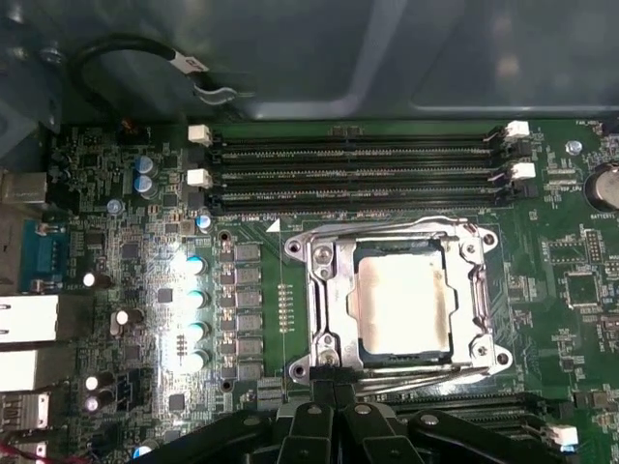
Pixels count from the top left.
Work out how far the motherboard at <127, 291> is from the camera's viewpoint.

6.8 in

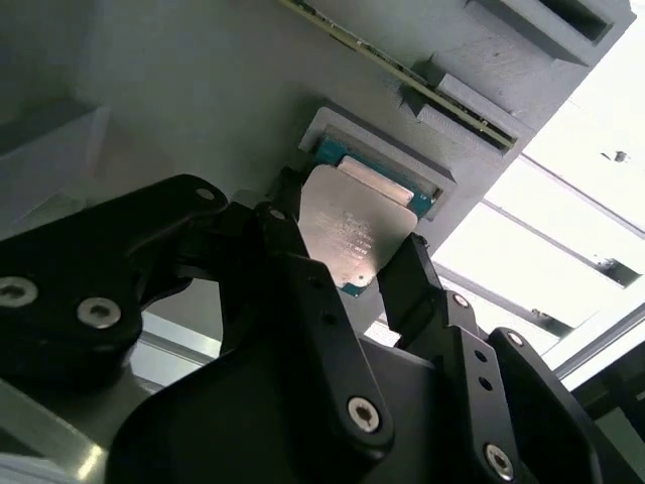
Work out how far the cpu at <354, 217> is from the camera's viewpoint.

5.5 in

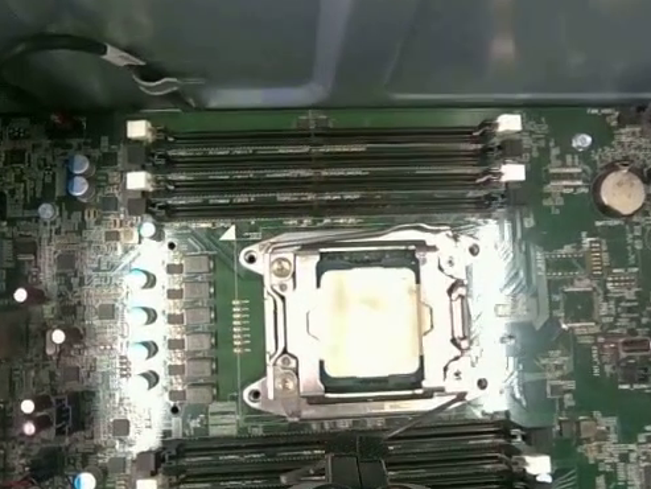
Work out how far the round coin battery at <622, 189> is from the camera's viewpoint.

8.9 in

